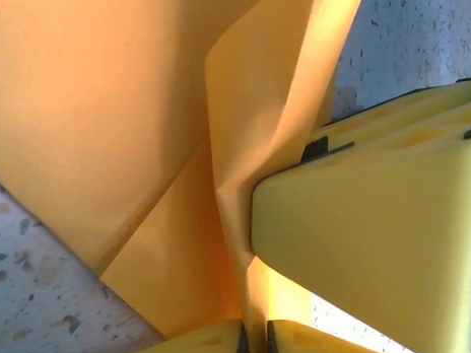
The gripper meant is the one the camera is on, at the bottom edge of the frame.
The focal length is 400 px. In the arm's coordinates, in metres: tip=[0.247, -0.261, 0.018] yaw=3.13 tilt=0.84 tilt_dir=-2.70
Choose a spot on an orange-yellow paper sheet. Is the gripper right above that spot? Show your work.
Orange-yellow paper sheet: pixel (127, 87)
Spot straight below the gripper: (258, 339)
Offset right in the picture ≈ -0.027 m
Offset up in the picture ≈ 0.057 m
Picture right, in the arm's axes = (cos(yaw), sin(yaw)) = (cos(3.13), sin(3.13)) = (-1.000, 0.012)
Picture up, in the arm's axes = (-sin(yaw), cos(yaw)) = (-0.012, -1.000)
Move = offset right × picture right + offset up × picture up = -0.027 × (-1.000, 0.012) + 0.057 × (-0.012, -1.000) = (0.026, -0.057) m
New position = tip + move = (0.247, -0.261) + (0.026, -0.057) = (0.273, -0.318) m
Length of the move = √(0.026² + (-0.057)²) = 0.063 m
Lined up (within 0.02 m)? 0.063 ≥ 0.02, so no
